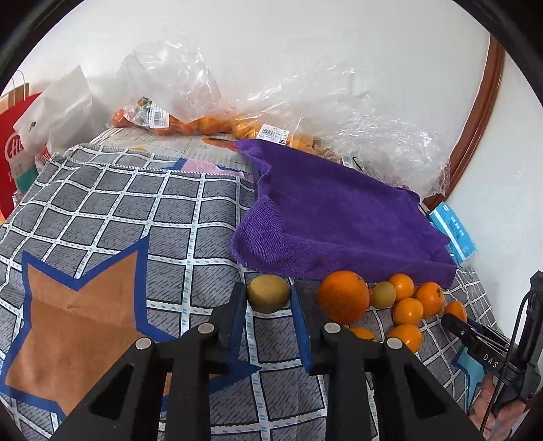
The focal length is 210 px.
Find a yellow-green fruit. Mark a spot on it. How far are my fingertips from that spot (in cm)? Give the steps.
Where the fingertips would meet: at (267, 290), depth ≈ 13.1 cm
Yellow-green fruit: at (268, 291), depth ≈ 11.2 cm
Ahead = object depth - fingertip depth = 11.2 - 13.1 = -1.9 cm
Right of the fingertips ≈ 0.1 cm
Down from the fingertips ≈ -0.4 cm
Total distance = √(ahead² + right² + down²) = √((-1.9)² + 0.1² + (-0.4)²) = 1.9 cm
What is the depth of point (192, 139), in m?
0.298
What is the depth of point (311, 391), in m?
0.101
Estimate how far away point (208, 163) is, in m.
0.258
